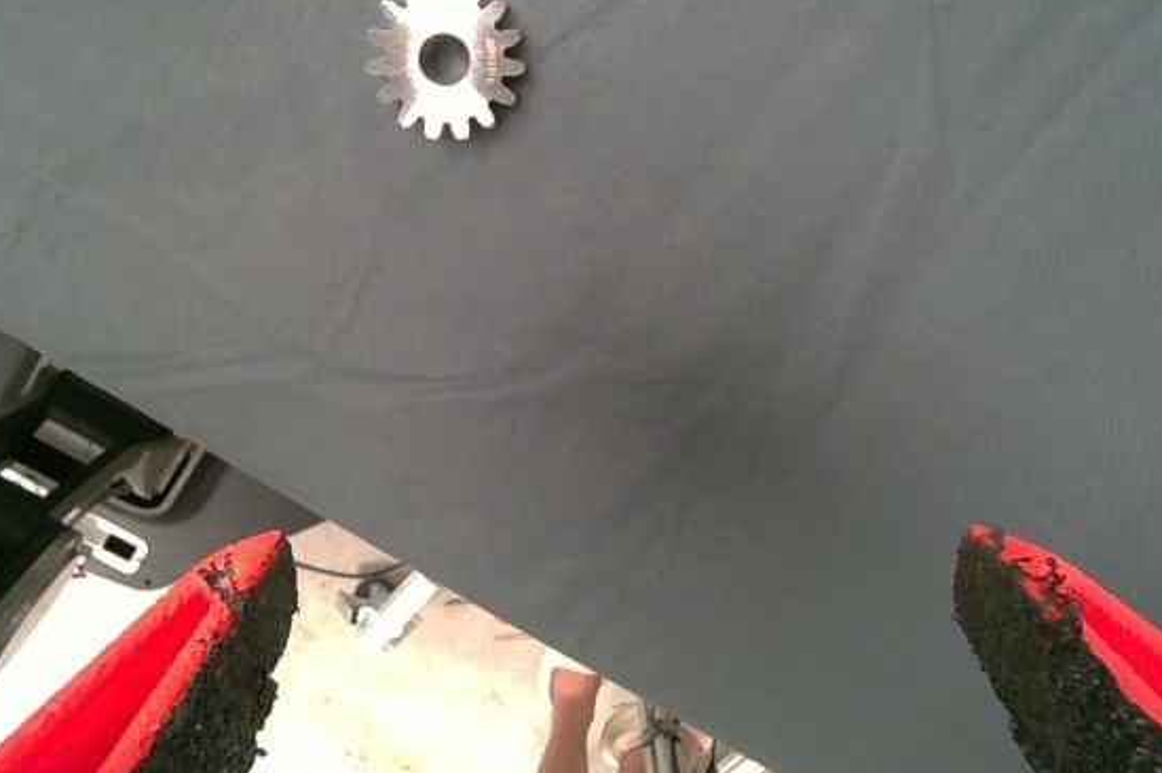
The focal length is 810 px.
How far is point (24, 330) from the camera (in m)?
0.321
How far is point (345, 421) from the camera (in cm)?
33.7
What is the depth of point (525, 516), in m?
0.356
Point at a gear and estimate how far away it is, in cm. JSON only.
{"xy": [434, 13], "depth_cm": 26.7}
